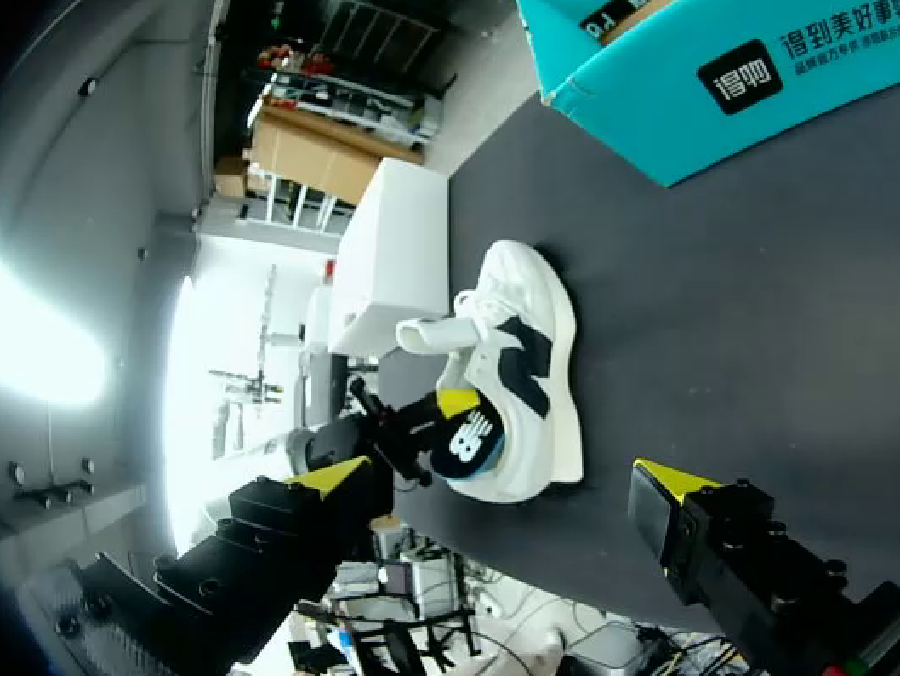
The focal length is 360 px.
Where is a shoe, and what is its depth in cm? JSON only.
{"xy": [507, 341], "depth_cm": 33.9}
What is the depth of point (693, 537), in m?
0.063
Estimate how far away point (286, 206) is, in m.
4.232
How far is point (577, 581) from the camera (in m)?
0.319
